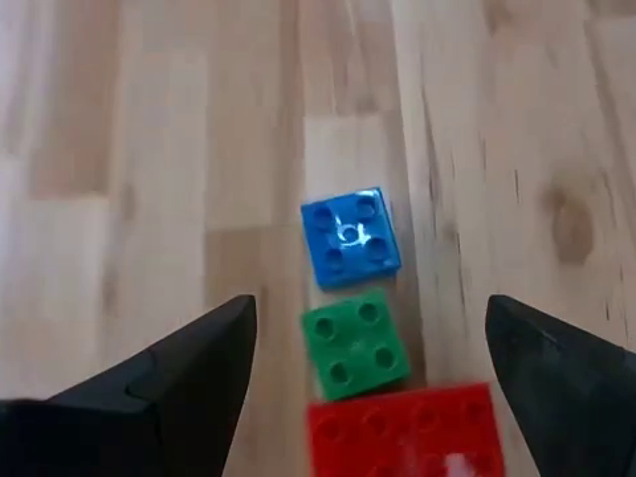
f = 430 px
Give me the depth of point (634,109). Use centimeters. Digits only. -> 18.0
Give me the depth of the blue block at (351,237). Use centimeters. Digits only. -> 15.9
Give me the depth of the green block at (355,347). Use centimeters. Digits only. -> 14.8
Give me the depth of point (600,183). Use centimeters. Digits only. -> 17.3
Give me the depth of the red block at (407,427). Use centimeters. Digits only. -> 12.8
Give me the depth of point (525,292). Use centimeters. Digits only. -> 16.5
